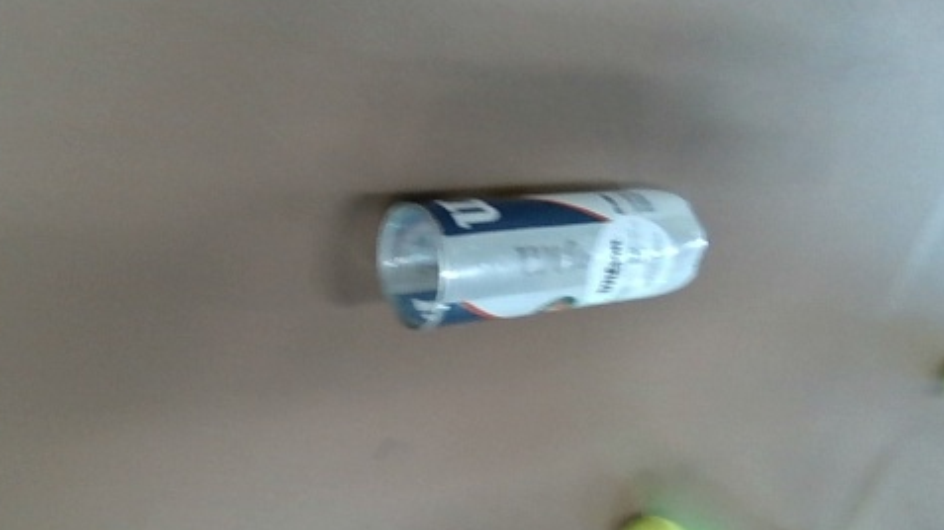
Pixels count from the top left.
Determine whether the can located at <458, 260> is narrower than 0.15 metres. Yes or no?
yes
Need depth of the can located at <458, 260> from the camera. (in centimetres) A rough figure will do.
43 centimetres
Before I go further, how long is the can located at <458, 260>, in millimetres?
221 millimetres
